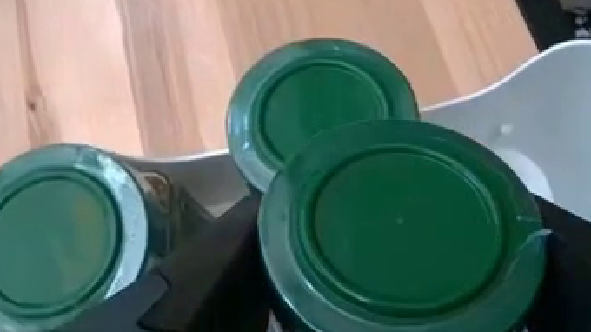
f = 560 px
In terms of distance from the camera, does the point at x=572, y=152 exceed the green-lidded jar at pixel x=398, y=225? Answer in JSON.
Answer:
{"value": true}
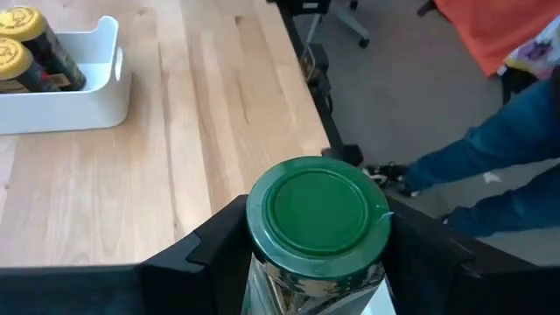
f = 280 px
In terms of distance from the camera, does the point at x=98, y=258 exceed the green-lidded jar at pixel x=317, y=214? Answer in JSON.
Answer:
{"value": true}
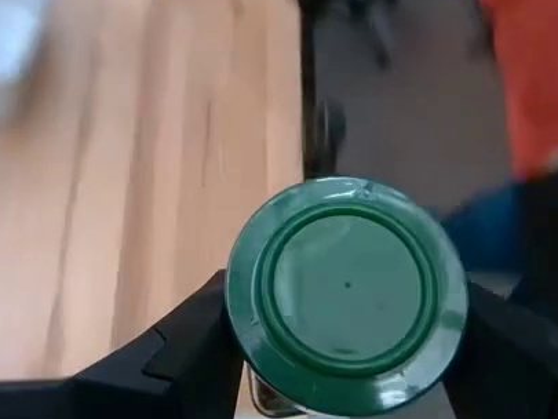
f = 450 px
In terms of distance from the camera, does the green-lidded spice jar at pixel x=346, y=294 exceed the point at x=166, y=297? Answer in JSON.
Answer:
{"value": false}
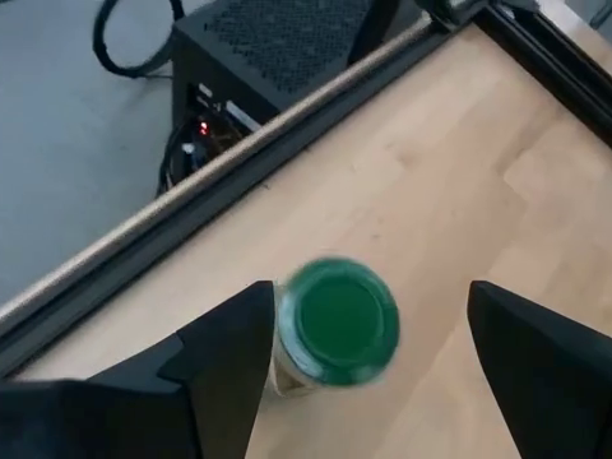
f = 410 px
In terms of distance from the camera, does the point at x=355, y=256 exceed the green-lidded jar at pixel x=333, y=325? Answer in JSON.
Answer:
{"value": true}
